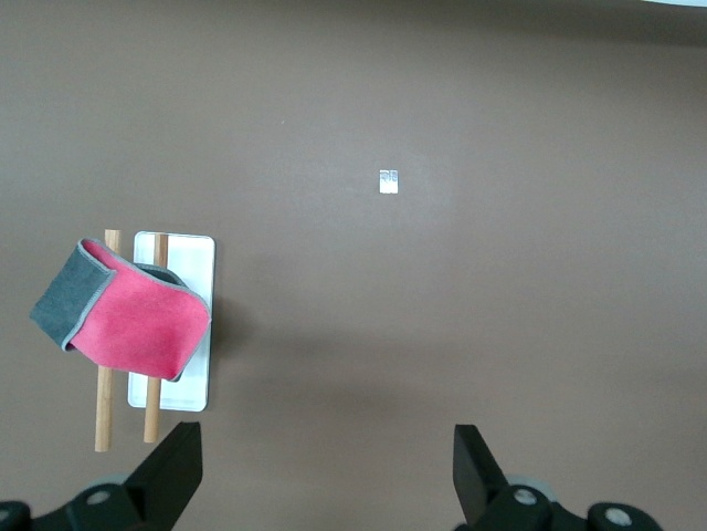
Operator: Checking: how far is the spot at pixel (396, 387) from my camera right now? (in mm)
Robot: ~590 millimetres.
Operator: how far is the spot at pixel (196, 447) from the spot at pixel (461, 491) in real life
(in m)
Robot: ~0.091 metres.
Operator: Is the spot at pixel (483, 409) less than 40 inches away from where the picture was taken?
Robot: Yes.
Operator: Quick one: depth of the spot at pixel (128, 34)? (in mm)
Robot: ~559 millimetres.
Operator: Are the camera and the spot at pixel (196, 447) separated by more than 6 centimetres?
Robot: Yes.
